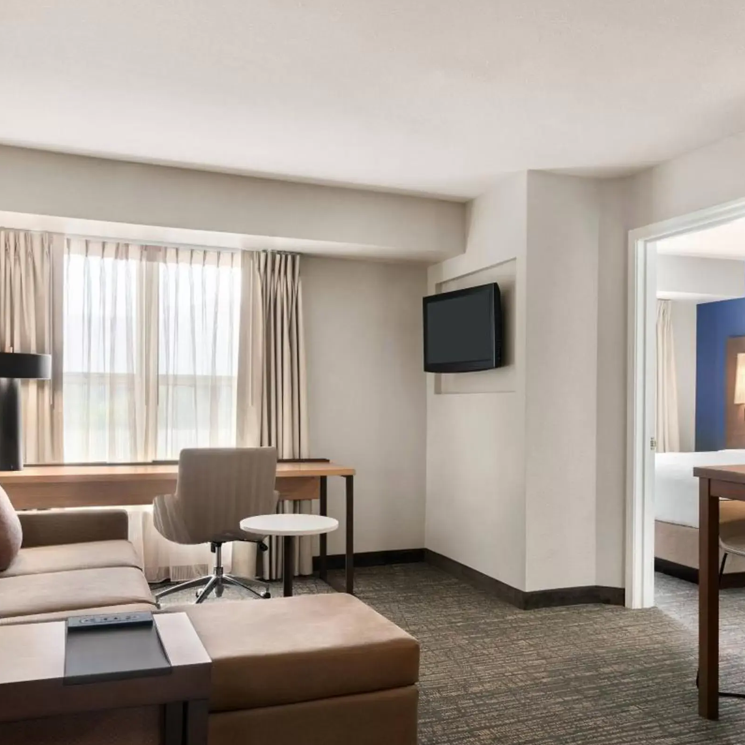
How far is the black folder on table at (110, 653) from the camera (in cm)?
164.4
